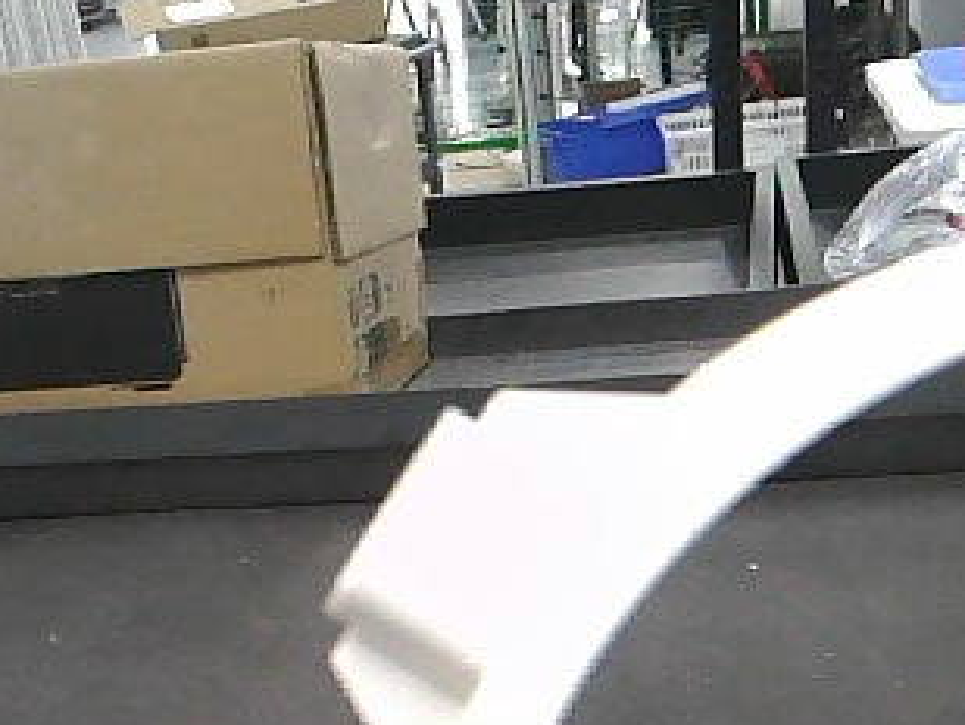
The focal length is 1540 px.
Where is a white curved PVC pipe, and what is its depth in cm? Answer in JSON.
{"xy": [538, 517], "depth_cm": 10.7}
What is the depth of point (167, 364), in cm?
100.6
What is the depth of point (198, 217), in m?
0.96
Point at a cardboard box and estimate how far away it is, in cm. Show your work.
Position in the image: (170, 229)
Edges: (24, 73), (51, 407)
Size in pixels = sqrt((51 - 24)**2 + (407 - 73)**2) = 335 px
True size ~ 21.3 cm
Depth = focal length * true size / size in pixels = 1540 * 21.3 / 335 = 97.9 cm
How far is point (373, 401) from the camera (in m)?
0.96
